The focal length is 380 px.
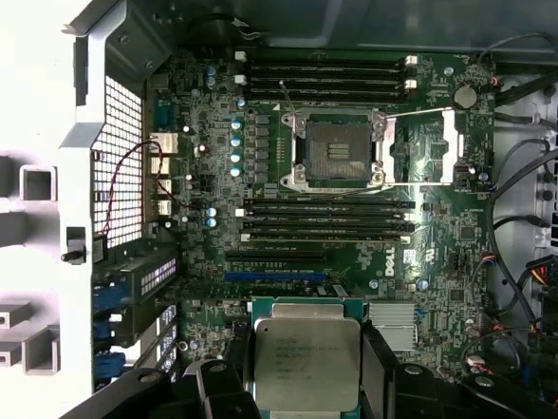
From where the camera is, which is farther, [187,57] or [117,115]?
[187,57]

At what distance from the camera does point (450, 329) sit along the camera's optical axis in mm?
347

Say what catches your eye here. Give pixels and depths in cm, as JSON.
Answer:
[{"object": "dark square socket", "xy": [339, 149], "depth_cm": 33.9}, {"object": "cpu", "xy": [305, 365], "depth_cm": 14.9}, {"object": "green motherboard", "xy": [440, 260], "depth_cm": 34.5}]

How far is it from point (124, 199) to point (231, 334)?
0.158 m

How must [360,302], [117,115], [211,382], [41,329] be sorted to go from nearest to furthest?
[211,382] < [360,302] < [117,115] < [41,329]

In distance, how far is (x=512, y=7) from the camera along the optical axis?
0.254m

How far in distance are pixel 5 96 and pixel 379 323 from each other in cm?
40.6

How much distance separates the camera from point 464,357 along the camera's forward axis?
34.7 cm

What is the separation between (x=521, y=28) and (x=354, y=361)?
0.958 ft

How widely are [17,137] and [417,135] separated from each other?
37.3 cm

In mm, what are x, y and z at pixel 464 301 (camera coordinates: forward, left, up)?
(346, -174, -86)

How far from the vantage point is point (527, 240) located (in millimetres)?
356

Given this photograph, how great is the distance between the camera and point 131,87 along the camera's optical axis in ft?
0.934

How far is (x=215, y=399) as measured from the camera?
0.291 feet

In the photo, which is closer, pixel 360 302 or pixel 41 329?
pixel 360 302

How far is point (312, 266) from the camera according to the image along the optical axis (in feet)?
1.133

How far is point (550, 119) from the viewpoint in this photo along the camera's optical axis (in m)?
0.350

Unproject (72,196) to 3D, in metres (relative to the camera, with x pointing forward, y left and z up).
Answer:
(0.192, 0.105, 0.007)
